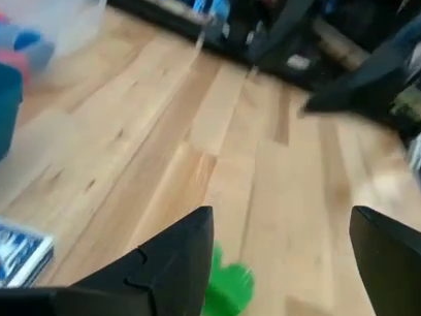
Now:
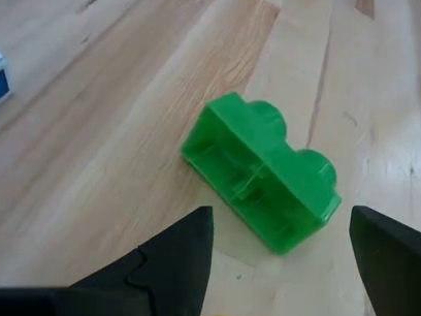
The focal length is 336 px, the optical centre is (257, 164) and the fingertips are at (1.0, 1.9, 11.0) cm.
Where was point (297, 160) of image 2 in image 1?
[228, 273]
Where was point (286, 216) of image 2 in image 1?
[225, 308]
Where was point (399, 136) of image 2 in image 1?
[309, 237]
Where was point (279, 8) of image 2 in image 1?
[217, 156]
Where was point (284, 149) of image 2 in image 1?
[218, 269]
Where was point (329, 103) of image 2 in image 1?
[256, 221]
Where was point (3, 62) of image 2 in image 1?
[53, 242]
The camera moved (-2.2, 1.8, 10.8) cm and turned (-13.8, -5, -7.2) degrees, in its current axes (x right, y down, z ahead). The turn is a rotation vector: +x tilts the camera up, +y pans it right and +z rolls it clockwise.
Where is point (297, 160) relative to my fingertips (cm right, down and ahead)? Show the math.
Same point in image 1: (228, 273)
Lens distortion: small
Without the rotation = (228, 273) rotated by (13.8, 5, 7.2) degrees = (250, 186)
Shift in x = 250 - 297 = -47 px
Pixels from centre = 250 - 257 = -7 px
Depth = (focal length * move right - pixels from centre * move ahead) / shift = (336 * (-2.2) - (-7) * 10.8) / (-47) = (-739.2 - (-75.6)) / (-47) = -663.6 / (-47) = 14.1 cm
Right of the camera = (x - centre x) * depth / focal length = (297 - 257) * 14.1 / 336 = 1.7 cm
Down from the camera = (y - centre y) * depth / focal length = (160 - 164) * 14.1 / 336 = -0.2 cm
Offset = (right, down, depth) - fingertips = (1.7, -0.2, 14.1) - (1.0, 1.9, 11.0) = (0.7, -2.1, 3.1) cm
Is that point where the fingertips would close? no
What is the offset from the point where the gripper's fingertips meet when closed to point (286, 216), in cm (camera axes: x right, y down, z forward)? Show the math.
Same point in image 1: (225, 308)
Lens distortion: small
Without the rotation = (225, 308) rotated by (13.8, 5, 7.2) degrees = (244, 216)
Shift in x = 244 - 286 = -42 px
Pixels from centre = 244 - 257 = -13 px
Depth = (focal length * move right - pixels from centre * move ahead) / shift = (336 * (-2.2) - (-13) * 10.8) / (-42) = (-739.2 - (-140.4)) / (-42) = -598.8 / (-42) = 14.3 cm
Right of the camera = (x - centre x) * depth / focal length = (286 - 257) * 14.3 / 336 = 1.2 cm
Down from the camera = (y - centre y) * depth / focal length = (216 - 164) * 14.3 / 336 = 2.2 cm
Offset = (right, down, depth) - fingertips = (1.2, 2.2, 14.3) - (1.0, 1.9, 11.0) = (0.2, 0.3, 3.3) cm
Is that point where the fingertips would close? no
